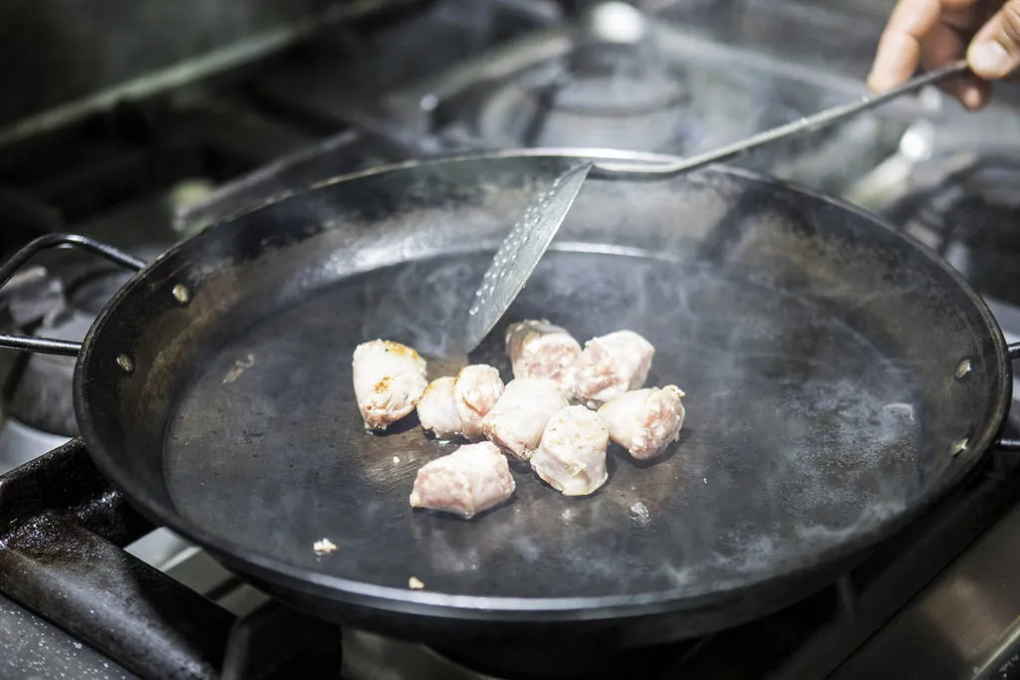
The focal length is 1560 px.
Query: Tell me the distance from the viewpoint to the raw chicken piece at [464, 481]. Give it in inches. Return JSON.
Result: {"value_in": 25.3}
Query: So how far away from us is the surface at [949, 361] in this picture in inches? Return JSON.
Result: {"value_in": 28.3}
Query: Is the surface at [654, 440] nearer than 40 inches to the camera or not? Return JSON.
Result: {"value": true}
Query: How far into the scene is the surface at [735, 381], counting from the camera in inches? Return JSON.
Result: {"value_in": 29.1}
Query: Measure the straight-line distance from the surface at [712, 464] to the raw chicken piece at [464, 481]. Give it in inches. Return JSON.
Result: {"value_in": 4.6}
